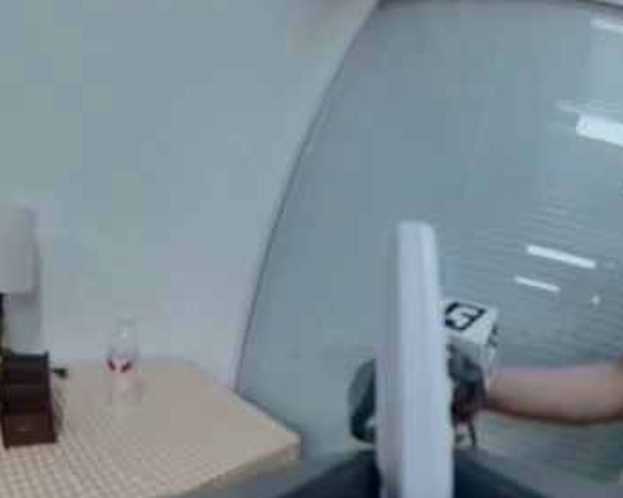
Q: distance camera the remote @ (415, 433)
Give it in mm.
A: approx. 66 mm
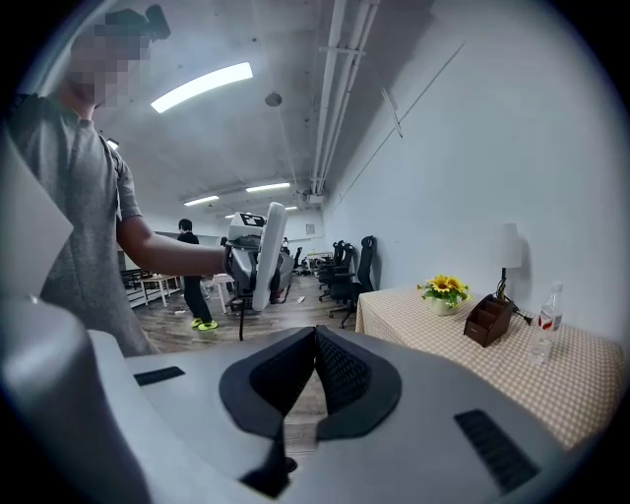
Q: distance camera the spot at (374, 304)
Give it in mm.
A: approx. 752 mm
